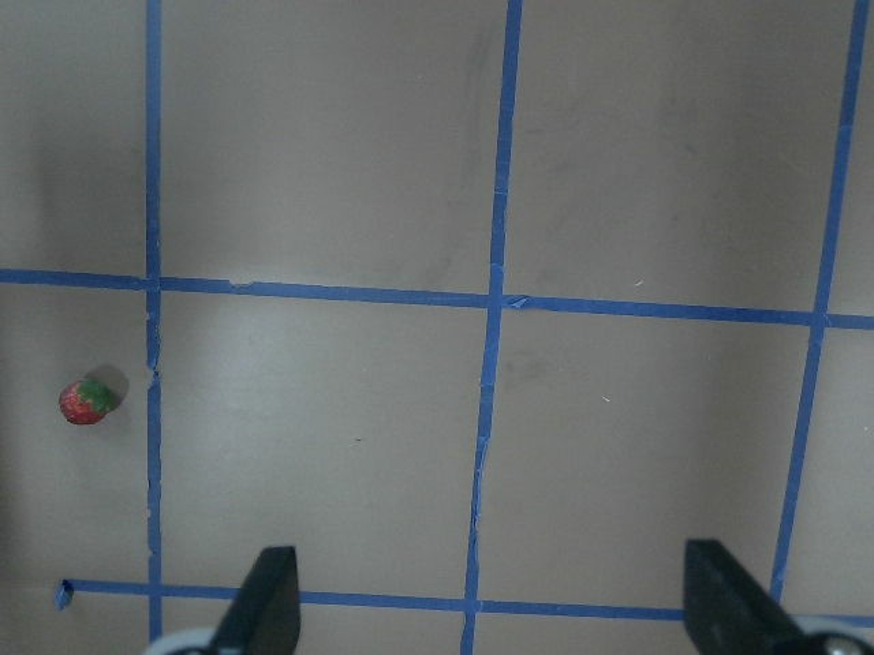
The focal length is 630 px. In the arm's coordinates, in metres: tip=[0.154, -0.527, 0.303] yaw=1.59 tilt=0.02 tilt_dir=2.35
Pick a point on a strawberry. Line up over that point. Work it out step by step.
Strawberry: at (86, 401)
Spot straight below the gripper: (453, 371)
Error right in the image ~ -0.254 m
Error up in the image ~ -0.011 m
Image right, in the arm's axes = (cos(yaw), sin(yaw)) = (cos(1.59), sin(1.59)) = (-0.019, 1.000)
Image up, in the arm's axes = (-sin(yaw), cos(yaw)) = (-1.000, -0.019)
Move = error right * image right + error up * image up = -0.254 * (-0.019, 1.000) + (-0.011) * (-1.000, -0.019) = (0.016, -0.254) m
New position = tip + move = (0.154, -0.527) + (0.016, -0.254) = (0.170, -0.781) m
Length of the move = sqrt(0.016**2 + (-0.254)**2) = 0.255 m
Lined up to begin with (within 0.02 m)? 0.255 >= 0.02, so no
